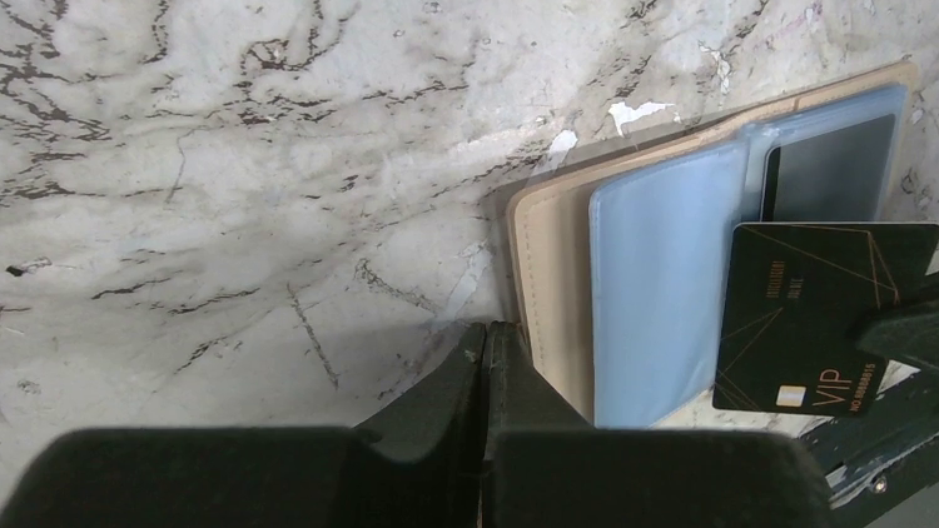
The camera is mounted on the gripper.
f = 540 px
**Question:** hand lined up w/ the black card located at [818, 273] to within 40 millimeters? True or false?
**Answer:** False.

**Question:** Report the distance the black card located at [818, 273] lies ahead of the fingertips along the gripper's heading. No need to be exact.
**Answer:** 2 centimeters or so.

